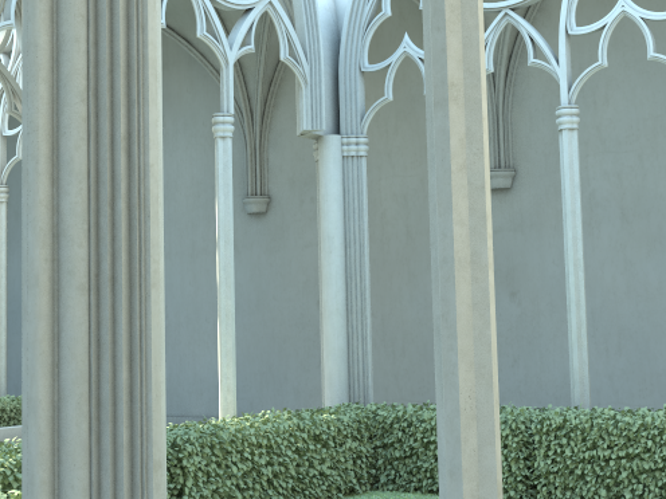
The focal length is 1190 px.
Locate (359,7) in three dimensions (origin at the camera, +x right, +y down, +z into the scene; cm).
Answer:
(31, -291, 1419)

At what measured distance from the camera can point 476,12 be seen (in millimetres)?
3720

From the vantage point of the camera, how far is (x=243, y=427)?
10.9 meters

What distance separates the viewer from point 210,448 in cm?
1063

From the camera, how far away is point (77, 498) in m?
4.39

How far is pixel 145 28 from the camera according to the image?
4.54 m

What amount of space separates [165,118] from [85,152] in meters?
17.5

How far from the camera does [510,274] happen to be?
57.7ft

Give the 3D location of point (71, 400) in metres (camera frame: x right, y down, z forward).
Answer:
(-0.97, 0.56, 4.41)

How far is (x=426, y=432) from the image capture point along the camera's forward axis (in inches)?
489

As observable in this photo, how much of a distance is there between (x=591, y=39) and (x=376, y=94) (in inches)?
145

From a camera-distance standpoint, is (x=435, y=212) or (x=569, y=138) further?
(x=569, y=138)

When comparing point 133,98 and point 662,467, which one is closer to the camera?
point 133,98

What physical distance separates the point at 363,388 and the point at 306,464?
2562 millimetres

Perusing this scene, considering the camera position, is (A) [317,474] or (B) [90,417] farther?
(A) [317,474]

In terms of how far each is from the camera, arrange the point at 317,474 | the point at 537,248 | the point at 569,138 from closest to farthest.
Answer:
1. the point at 317,474
2. the point at 569,138
3. the point at 537,248

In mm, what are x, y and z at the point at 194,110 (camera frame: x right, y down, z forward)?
(-2506, -2507, 21349)

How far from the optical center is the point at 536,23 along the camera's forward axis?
17513mm

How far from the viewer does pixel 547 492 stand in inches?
456

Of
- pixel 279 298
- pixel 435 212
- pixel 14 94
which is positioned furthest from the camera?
pixel 279 298

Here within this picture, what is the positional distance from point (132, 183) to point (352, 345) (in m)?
9.66

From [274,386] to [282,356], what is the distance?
0.55 meters

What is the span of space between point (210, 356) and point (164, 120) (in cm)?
444
